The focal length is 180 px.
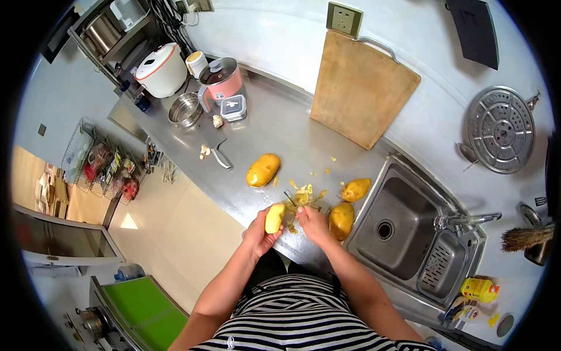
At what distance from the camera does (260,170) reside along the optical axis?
1.805ft

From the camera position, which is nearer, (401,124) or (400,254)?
(401,124)

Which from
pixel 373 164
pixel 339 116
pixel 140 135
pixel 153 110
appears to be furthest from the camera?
pixel 140 135

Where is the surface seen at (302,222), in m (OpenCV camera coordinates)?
(0.042, 0.116, 0.449)

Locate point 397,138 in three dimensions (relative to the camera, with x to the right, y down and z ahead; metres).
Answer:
(0.389, -0.132, 0.528)

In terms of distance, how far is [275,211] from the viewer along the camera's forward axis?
17.19 inches

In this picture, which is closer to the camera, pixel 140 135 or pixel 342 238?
pixel 342 238

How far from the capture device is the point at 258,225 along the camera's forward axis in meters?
0.41

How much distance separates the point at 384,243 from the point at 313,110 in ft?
2.20

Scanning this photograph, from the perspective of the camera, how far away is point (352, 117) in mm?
546

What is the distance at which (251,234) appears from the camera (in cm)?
39.7

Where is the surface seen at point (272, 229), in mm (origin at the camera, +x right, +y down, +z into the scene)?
(-32, 124, 415)

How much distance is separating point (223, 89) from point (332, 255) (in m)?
0.69

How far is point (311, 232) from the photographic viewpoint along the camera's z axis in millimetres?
419

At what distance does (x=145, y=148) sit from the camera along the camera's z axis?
1.29 meters

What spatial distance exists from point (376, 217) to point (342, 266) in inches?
18.72

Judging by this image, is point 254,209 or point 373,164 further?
point 373,164

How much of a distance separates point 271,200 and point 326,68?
0.45 metres

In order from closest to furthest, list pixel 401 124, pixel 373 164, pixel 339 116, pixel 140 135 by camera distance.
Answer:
pixel 401 124 → pixel 339 116 → pixel 373 164 → pixel 140 135

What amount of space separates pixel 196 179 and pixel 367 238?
77.0cm

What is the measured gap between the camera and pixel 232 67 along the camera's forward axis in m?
0.60

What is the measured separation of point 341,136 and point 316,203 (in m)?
0.28

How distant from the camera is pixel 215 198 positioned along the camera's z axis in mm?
601
